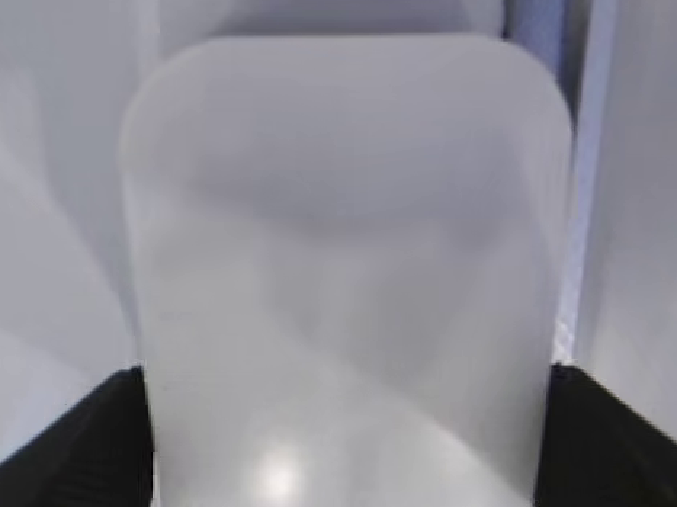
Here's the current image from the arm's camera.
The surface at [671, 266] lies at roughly 15.5 cm from the camera.
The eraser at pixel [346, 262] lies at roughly 10.5 cm from the camera.
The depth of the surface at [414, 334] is 11.0 cm.
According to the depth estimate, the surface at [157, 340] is 10.8 cm from the camera.
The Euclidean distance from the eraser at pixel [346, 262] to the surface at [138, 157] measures 3.3 cm.
